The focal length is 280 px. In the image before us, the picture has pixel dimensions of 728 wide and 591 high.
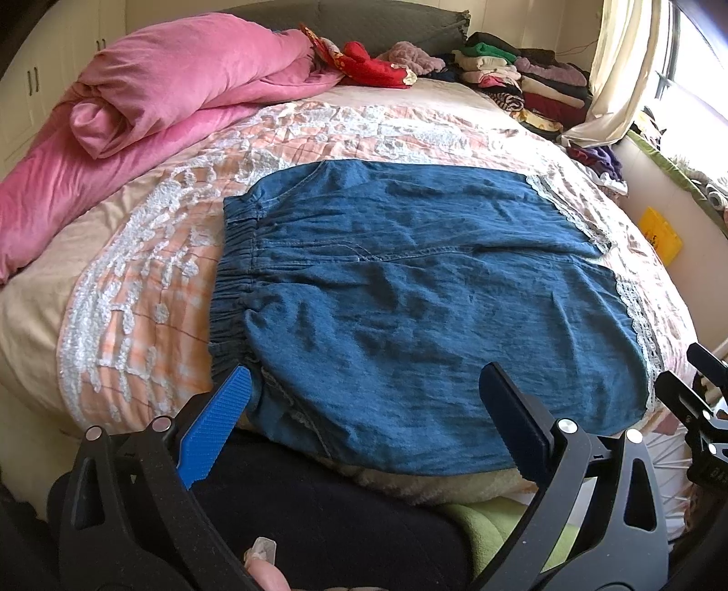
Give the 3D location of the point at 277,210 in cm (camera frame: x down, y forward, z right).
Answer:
(-7.8, 26.0, -8.5)

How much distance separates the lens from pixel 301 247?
0.766ft

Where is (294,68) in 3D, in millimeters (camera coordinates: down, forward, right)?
(-749, 709, -234)

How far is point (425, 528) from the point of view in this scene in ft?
0.46

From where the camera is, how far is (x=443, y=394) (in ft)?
0.61

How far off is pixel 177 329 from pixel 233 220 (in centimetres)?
11.9

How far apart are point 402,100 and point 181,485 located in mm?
985

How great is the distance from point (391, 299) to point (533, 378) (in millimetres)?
138

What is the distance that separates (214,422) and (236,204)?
0.795 ft

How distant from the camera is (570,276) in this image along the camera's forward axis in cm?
25.3

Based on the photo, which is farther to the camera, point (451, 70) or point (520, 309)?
point (451, 70)

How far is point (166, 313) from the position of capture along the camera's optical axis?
202 mm

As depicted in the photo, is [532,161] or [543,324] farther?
[532,161]

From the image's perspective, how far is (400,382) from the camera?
0.19m

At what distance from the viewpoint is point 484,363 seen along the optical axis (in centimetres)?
19.9

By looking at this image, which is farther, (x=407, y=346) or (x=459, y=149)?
(x=459, y=149)

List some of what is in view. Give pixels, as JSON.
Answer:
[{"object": "rolled pink duvet", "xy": [136, 113]}]

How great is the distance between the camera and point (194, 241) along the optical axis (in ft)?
0.82
